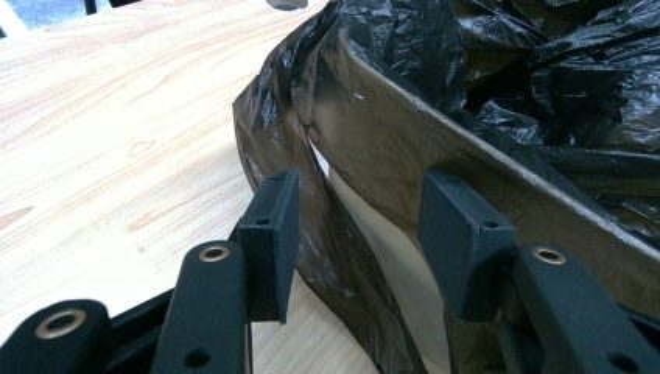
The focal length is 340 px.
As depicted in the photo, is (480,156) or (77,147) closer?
(480,156)

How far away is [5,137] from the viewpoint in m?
0.24

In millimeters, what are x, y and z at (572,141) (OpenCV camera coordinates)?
(135, -26, 187)

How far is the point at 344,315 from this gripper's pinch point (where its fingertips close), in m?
0.09

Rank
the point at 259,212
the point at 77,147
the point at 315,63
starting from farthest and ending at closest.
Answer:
1. the point at 77,147
2. the point at 315,63
3. the point at 259,212

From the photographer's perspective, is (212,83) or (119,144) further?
(212,83)

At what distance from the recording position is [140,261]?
0.20 m

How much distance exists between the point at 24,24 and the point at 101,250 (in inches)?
63.68

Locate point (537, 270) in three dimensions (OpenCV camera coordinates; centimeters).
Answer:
(4.0, 1.6, 6.4)

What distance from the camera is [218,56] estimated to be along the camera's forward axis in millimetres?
322

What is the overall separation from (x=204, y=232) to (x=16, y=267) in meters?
0.10

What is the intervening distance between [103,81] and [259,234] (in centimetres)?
29.1

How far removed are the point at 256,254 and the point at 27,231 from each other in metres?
0.21

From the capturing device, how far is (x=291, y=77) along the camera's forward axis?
0.14 metres

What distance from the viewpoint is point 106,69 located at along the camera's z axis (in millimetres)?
294

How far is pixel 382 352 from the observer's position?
0.569 feet

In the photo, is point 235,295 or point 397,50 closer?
point 235,295

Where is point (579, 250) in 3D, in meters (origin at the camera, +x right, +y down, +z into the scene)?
(0.064, 0.016, 0.086)

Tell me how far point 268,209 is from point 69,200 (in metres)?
0.20

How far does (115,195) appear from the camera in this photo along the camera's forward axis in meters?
0.22

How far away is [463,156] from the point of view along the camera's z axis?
92 mm

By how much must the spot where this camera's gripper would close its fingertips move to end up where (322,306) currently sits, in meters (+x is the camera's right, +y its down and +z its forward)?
(-0.014, 0.061, 0.082)

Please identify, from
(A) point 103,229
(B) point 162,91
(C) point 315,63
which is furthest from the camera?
(B) point 162,91

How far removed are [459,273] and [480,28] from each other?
165mm

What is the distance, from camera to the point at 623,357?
46 millimetres

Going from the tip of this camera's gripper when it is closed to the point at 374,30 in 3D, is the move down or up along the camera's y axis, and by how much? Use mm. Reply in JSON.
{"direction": "up", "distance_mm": 63}

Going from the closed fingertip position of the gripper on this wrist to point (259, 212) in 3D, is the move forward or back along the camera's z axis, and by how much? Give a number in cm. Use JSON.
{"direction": "back", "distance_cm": 3.2}
